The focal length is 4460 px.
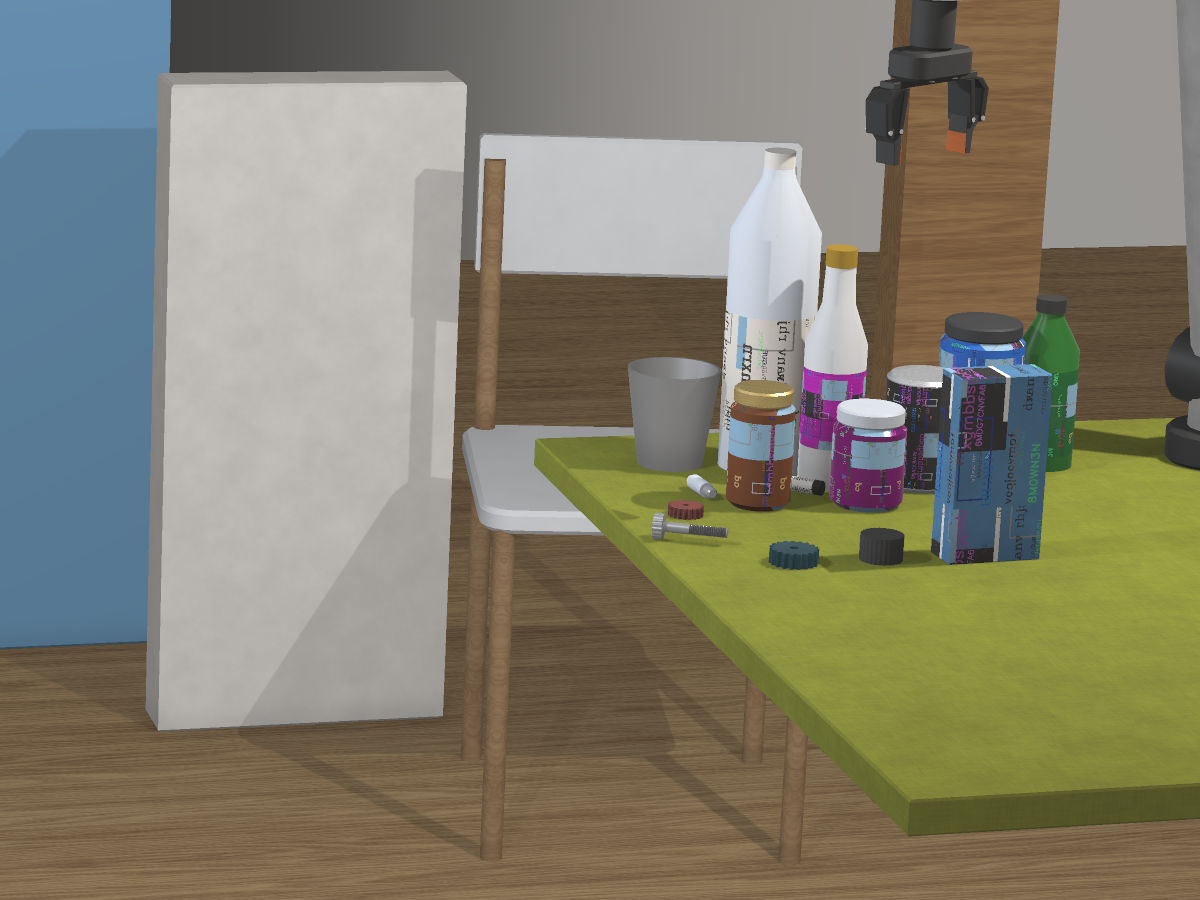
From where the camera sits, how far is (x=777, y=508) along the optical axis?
4171 mm

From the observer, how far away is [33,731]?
6.00 metres

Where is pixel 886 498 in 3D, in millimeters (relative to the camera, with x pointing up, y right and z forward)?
(-45, 269, 4177)

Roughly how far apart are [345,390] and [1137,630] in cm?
227.1

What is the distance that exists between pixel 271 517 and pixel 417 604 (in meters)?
0.24

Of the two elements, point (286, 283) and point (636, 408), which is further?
point (286, 283)

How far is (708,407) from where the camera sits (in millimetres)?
4282

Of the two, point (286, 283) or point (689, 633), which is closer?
point (286, 283)

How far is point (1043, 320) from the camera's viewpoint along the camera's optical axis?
4331 millimetres

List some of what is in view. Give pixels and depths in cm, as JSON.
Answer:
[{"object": "gear", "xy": [686, 510], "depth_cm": 412.8}, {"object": "jar", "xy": [868, 455], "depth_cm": 416.1}]

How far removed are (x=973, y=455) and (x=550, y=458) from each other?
20.00 inches

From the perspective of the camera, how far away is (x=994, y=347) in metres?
4.28

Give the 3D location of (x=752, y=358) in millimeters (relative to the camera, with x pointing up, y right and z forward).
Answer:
(87, 146, 4259)

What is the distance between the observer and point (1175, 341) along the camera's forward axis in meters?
4.40

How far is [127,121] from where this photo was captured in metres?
6.19

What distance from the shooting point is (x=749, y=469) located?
13.627 ft

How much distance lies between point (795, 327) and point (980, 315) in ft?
0.66

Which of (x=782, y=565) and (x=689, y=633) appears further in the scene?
(x=689, y=633)
